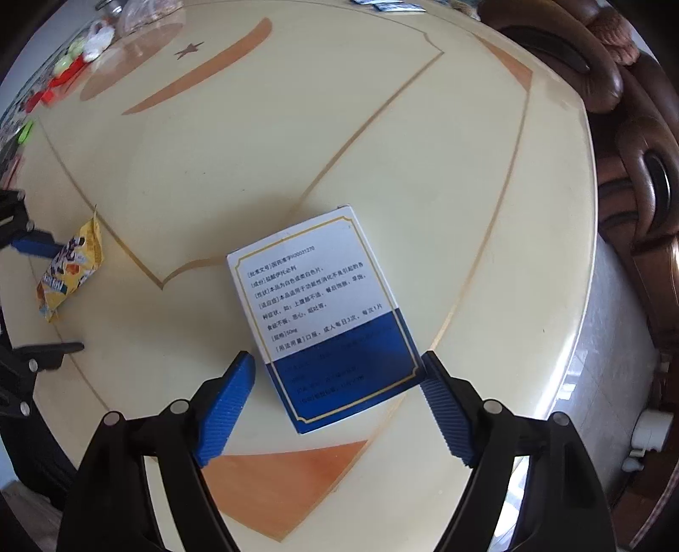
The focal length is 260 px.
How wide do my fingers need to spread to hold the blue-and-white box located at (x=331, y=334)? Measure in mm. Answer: 55 mm
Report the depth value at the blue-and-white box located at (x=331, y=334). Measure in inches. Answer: 3.8 in
